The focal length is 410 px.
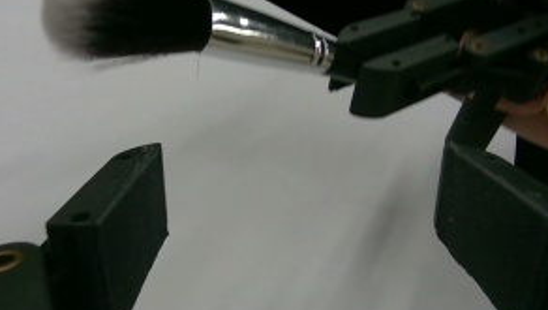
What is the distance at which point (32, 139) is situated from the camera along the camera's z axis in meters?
0.25

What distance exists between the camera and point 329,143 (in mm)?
350

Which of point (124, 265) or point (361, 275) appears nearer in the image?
point (124, 265)

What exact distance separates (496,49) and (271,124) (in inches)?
8.38

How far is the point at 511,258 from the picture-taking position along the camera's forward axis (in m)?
0.07

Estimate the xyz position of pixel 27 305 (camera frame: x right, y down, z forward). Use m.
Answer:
(-0.032, 0.020, 0.053)

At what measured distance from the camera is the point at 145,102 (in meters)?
0.31

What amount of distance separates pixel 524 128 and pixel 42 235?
26.0 cm

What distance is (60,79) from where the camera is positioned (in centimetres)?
30.2

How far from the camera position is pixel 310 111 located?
375mm

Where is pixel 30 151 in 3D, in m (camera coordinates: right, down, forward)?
(-0.148, -0.002, 0.245)

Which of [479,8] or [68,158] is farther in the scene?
[68,158]

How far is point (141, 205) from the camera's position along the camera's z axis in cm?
8.3

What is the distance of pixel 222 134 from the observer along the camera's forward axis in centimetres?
31.5

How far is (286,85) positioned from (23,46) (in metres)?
0.23

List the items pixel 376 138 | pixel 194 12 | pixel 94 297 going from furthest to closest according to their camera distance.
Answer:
pixel 376 138, pixel 194 12, pixel 94 297

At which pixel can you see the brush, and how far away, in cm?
(126, 4), 7.6 cm

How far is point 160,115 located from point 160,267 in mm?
130
